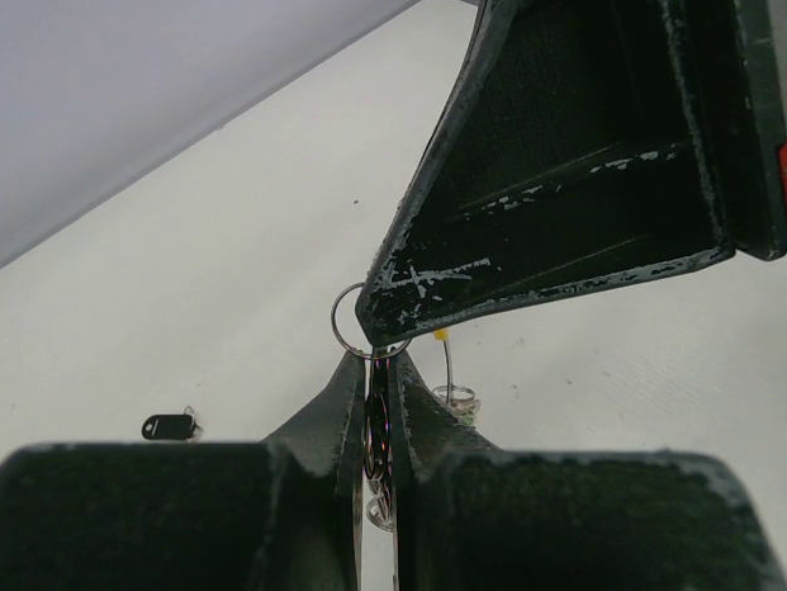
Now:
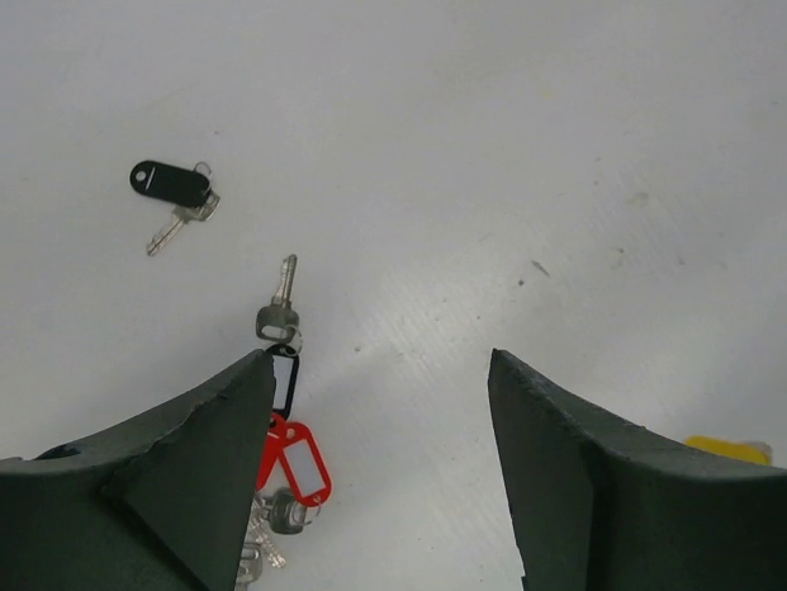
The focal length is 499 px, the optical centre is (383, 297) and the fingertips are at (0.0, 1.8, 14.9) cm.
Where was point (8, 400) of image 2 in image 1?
out of view
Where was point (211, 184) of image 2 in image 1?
[194, 419]
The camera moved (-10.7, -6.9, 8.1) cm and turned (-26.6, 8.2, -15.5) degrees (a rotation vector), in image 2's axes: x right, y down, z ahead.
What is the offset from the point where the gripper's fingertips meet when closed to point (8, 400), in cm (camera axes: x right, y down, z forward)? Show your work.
In image 1: out of view, so can't triangulate
Depth: about 27.3 cm
Right of the camera: about -20.8 cm
Down from the camera: about 5.7 cm
Offset = (right, down, depth) - fingertips = (-20.8, 5.7, 27.3) - (0.0, 1.8, 14.9) = (-20.8, 3.9, 12.4) cm
Between the fingers? no
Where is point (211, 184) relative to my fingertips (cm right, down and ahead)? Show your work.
In image 1: (194, 419)
Lens distortion: small
Corrected for the turn = (194, 419) rotated by (26.6, -8.2, 15.5) degrees = (106, 114)
Shift in x = 106 - 211 = -105 px
Pixels from centre = 106 - 383 = -277 px
Depth = (focal length * move right - pixels from centre * move ahead) / shift = (499 * (-10.7) - (-277) * 8.1) / (-105) = (-5339.3 - (-2243.7)) / (-105) = -3095.6 / (-105) = 29.5 cm
Right of the camera = (x - centre x) * depth / focal length = (211 - 383) * 29.5 / 499 = -10.2 cm
Down from the camera = (y - centre y) * depth / focal length = (184 - 297) * 29.5 / 499 = -6.7 cm
Offset = (right, down, depth) - fingertips = (-10.2, -6.7, 29.5) - (0.0, 1.8, 14.9) = (-10.2, -8.5, 14.6) cm
Between the fingers? no
